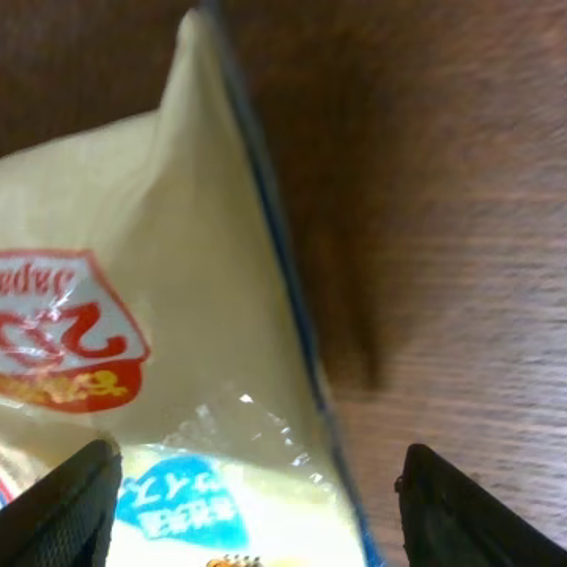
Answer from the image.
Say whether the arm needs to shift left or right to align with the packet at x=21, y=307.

Left.

